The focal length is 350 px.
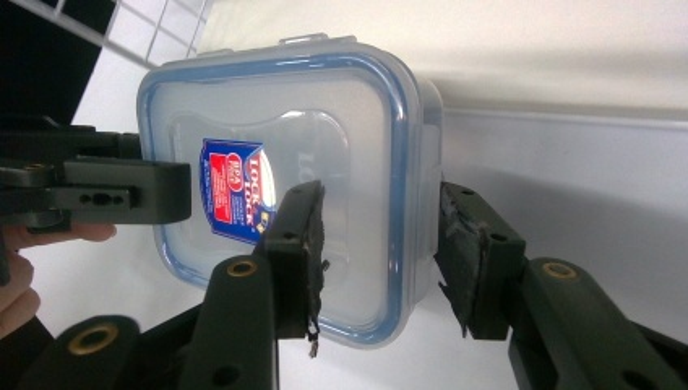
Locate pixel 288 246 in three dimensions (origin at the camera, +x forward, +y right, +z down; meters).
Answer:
(0.070, -0.011, 0.010)

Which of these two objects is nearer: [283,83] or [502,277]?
[502,277]

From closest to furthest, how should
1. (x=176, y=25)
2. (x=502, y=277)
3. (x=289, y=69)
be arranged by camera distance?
1. (x=502, y=277)
2. (x=289, y=69)
3. (x=176, y=25)

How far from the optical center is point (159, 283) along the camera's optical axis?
253mm

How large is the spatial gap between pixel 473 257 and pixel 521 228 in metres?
0.075

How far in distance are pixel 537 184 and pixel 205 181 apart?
131 mm

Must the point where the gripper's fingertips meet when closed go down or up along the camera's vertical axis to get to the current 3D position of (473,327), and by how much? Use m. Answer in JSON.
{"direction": "down", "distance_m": 0.023}

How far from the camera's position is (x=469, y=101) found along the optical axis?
0.491 feet

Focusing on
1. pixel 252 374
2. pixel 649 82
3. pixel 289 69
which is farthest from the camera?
pixel 649 82

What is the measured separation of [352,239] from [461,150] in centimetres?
8.9

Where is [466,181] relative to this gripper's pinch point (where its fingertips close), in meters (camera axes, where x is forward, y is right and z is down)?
(0.043, 0.045, -0.012)

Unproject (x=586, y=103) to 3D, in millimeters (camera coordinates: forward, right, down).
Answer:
(125, 87, -33)

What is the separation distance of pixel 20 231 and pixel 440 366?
205mm

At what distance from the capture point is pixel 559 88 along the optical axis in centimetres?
13.1

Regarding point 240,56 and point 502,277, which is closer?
point 502,277

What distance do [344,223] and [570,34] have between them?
0.116 metres

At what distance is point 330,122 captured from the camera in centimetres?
9.1

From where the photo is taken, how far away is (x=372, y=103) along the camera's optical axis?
0.274ft

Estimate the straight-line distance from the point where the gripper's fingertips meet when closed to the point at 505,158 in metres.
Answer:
0.073

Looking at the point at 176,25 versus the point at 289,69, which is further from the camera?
the point at 176,25

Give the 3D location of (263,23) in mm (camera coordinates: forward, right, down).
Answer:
(235, -53, -114)

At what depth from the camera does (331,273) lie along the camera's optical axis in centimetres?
10.0

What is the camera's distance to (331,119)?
0.091m

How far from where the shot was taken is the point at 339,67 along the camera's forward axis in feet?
0.284

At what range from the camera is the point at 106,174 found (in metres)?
0.122

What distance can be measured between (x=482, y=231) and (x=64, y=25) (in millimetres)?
259

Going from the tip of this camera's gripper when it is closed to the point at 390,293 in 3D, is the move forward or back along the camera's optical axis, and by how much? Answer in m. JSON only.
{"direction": "back", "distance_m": 0.022}
